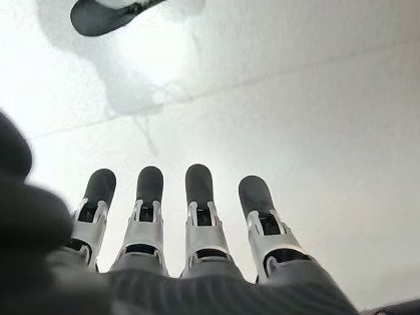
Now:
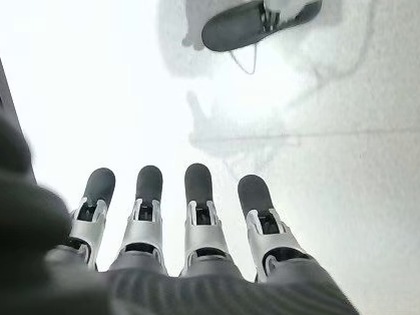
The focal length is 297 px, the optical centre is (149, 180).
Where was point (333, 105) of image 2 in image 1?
[213, 64]
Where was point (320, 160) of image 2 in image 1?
[213, 114]
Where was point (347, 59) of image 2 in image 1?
[215, 20]
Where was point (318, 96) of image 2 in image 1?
[199, 59]
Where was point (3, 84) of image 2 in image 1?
out of view
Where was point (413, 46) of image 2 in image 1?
[266, 0]
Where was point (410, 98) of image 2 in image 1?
[272, 47]
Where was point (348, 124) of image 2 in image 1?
[228, 79]
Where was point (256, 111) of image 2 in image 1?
[149, 81]
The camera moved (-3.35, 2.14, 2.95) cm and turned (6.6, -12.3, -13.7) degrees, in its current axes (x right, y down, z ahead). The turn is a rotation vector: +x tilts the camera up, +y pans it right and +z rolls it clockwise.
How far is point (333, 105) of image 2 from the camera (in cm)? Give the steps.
In image 1: (213, 64)
Lens distortion: small
Without the rotation = (213, 64) rotated by (-6.6, 12.3, 13.7) degrees = (304, 121)
Parallax in x = 304 - 333 = -29 px
Pixels from centre = 304 - 149 = 155 px
Depth = (focal length · move right - pixels from centre · move ahead) / parallax = (297 · (-3.35) - 155 · 2.95) / (-29) = (-994.95 - 457.25) / (-29) = -1452.2 / (-29) = 50.1 cm
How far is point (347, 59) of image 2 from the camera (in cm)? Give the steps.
In image 1: (215, 20)
Lens distortion: small
Without the rotation = (215, 20) rotated by (-6.6, 12.3, 13.7) degrees = (315, 78)
Parallax in x = 315 - 347 = -32 px
Pixels from centre = 315 - 149 = 166 px
Depth = (focal length · move right - pixels from centre · move ahead) / parallax = (297 · (-3.35) - 166 · 2.95) / (-32) = (-994.95 - 489.7) / (-32) = -1484.65 / (-32) = 46.4 cm
